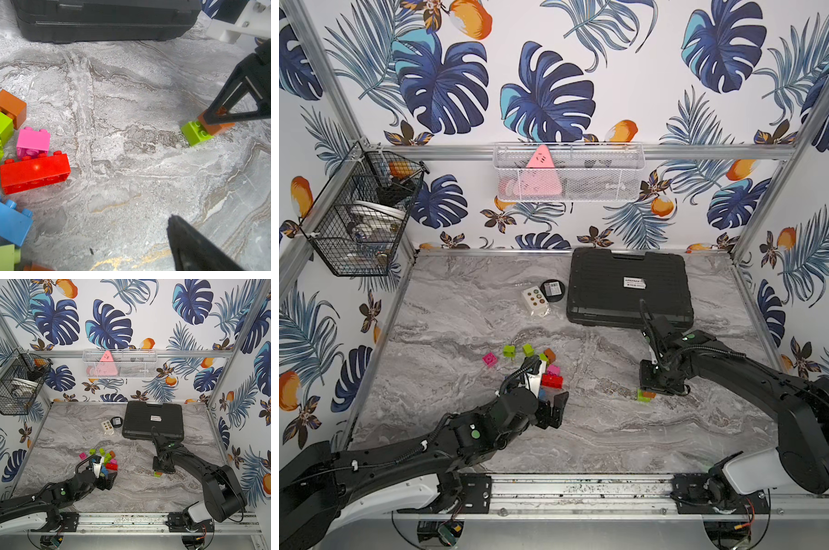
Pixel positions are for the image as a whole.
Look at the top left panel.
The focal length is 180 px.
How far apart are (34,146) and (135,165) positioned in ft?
0.44

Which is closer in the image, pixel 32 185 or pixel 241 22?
pixel 32 185

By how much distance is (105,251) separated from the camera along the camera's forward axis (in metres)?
0.19

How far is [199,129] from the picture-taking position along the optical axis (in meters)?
0.31

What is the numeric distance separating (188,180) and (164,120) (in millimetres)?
89

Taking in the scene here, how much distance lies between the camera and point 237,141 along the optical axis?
374mm

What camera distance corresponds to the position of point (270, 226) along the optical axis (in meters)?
0.31

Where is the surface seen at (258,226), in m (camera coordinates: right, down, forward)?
(0.151, 0.110, 0.303)

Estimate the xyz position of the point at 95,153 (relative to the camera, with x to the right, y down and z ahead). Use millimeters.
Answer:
(-51, 22, 227)

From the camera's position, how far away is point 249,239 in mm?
286

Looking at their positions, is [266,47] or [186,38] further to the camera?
[186,38]

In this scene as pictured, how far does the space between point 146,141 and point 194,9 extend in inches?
11.25

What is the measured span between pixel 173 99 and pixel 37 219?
28.1cm

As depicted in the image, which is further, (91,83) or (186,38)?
(186,38)

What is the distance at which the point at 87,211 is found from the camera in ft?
0.63

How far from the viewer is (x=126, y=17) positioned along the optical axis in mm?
313

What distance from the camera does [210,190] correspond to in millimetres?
292

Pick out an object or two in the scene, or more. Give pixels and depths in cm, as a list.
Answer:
- long red brick [35,173]: 15.2 cm
